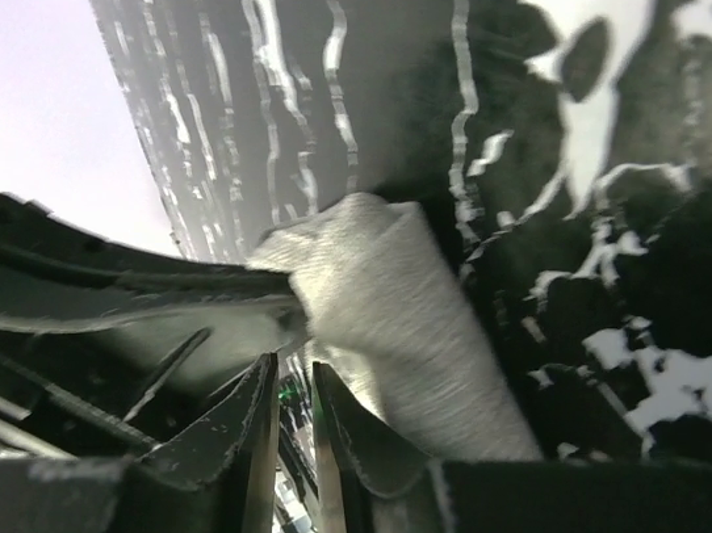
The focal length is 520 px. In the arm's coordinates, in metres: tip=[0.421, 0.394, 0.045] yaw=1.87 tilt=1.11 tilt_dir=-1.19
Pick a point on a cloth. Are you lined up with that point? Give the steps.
Cloth: at (394, 324)
Where the gripper would land if lowered straight down: (383, 326)
Gap right in the image ≈ 0.020 m
Gap up in the image ≈ 0.039 m
Image right, in the arm's axes = (cos(yaw), sin(yaw)) = (cos(1.87), sin(1.87)) = (-0.295, 0.956)
Image up, in the arm's axes = (-sin(yaw), cos(yaw)) = (-0.956, -0.295)
Move = gap right × image right + gap up × image up = 0.020 × (-0.295, 0.956) + 0.039 × (-0.956, -0.295) = (-0.043, 0.008) m
New position = tip + move = (0.421, 0.394) + (-0.043, 0.008) = (0.378, 0.402) m
Length of the move = √((-0.043)² + 0.008²) = 0.044 m
Lined up (within 0.02 m)? 0.044 ≥ 0.02, so no
